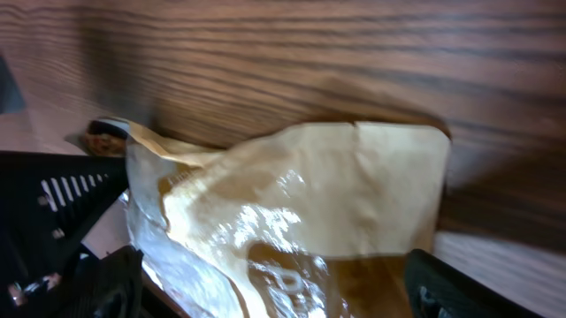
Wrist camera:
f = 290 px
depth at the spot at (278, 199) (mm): 114
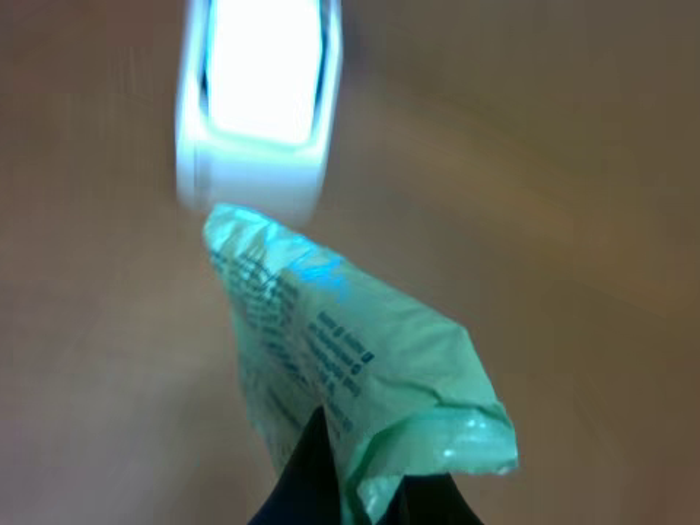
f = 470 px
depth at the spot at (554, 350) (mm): 341
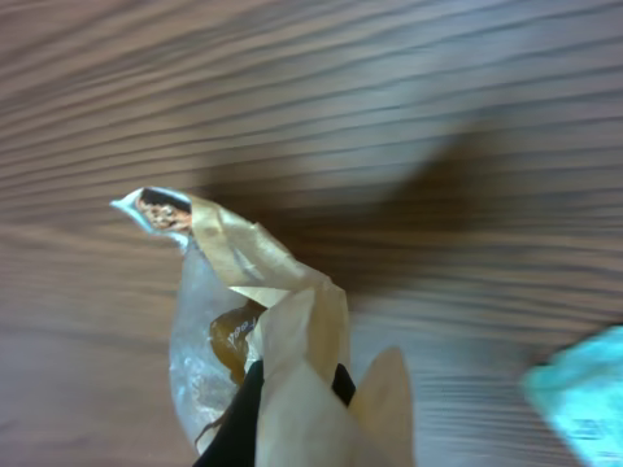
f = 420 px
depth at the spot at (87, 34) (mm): 217
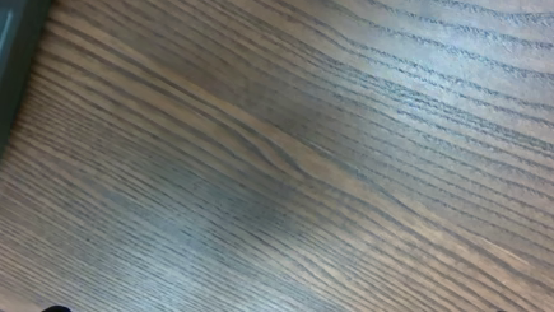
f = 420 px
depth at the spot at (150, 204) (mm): 215
